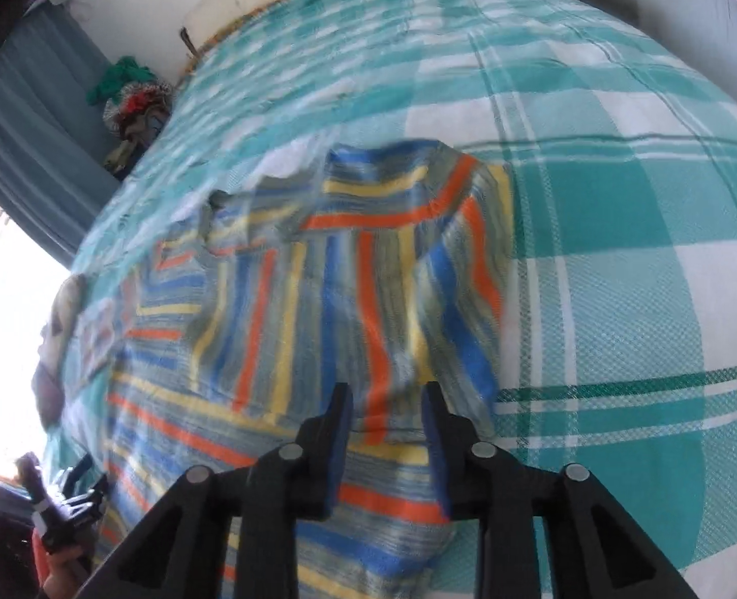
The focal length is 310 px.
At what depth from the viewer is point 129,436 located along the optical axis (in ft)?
0.68

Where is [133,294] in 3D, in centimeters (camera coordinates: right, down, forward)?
(-30.6, -1.0, 32.2)

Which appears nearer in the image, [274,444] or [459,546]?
[459,546]

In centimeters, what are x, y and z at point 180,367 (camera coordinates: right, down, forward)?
(-14.6, 5.1, 20.7)

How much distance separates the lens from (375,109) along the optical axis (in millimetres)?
270

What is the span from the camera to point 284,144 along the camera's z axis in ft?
1.01

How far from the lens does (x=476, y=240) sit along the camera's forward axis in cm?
15.4

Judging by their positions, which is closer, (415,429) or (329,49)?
(415,429)

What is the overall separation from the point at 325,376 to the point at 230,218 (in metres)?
0.19

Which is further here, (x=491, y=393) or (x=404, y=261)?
(x=404, y=261)

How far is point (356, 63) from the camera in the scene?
0.41 metres

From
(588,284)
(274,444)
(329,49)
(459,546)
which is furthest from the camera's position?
(329,49)

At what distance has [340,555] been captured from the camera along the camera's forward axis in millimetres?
107

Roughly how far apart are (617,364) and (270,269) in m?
0.21

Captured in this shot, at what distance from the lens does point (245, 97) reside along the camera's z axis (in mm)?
626

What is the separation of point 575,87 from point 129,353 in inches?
20.18

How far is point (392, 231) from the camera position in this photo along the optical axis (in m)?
0.18

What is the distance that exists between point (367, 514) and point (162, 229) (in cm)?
43.0

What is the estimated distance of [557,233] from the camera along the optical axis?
0.14 metres

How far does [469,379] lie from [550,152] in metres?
0.16

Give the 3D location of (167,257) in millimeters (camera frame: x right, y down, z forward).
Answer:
(-231, -50, 303)

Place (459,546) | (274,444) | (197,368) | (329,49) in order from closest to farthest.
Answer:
1. (459,546)
2. (274,444)
3. (197,368)
4. (329,49)

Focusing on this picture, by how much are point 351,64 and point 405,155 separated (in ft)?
1.26
